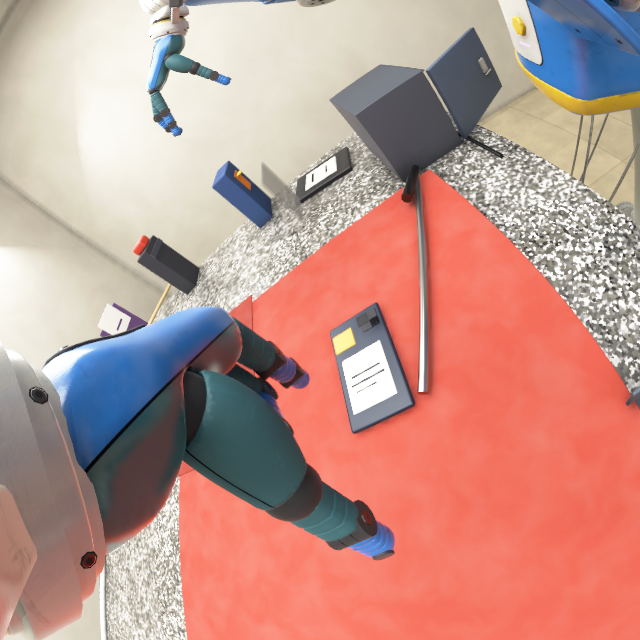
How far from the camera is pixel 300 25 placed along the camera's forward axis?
112.9 cm

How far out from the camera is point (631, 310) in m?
0.21

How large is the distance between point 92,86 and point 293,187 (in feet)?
4.74

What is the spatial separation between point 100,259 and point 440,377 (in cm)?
219.9

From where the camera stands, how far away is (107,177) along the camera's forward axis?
4.885ft

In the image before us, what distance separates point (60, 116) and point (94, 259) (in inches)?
37.54

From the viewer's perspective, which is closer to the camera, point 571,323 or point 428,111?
point 571,323

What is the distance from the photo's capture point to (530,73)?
306mm

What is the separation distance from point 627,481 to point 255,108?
73.69 inches

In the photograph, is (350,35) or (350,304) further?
(350,35)

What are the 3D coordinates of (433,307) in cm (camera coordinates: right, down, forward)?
(13.3, -1.5, 36.2)

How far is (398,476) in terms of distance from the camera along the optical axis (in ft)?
0.94

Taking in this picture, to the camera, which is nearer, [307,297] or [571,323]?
[571,323]

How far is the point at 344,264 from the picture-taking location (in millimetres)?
509

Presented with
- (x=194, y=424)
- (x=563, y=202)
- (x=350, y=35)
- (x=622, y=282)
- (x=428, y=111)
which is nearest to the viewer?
(x=194, y=424)

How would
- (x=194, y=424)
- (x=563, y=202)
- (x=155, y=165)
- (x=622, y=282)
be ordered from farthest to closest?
(x=155, y=165)
(x=563, y=202)
(x=622, y=282)
(x=194, y=424)

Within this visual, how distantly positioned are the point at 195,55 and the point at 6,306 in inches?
61.58

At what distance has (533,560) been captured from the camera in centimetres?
16.8

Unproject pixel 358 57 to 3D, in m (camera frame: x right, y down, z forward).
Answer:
(0.201, -1.369, 1.290)

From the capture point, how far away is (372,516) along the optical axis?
11.4 cm

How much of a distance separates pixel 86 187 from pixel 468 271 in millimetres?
2092

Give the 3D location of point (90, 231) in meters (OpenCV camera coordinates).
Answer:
(-1.505, -0.580, 1.694)

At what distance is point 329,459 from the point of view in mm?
349
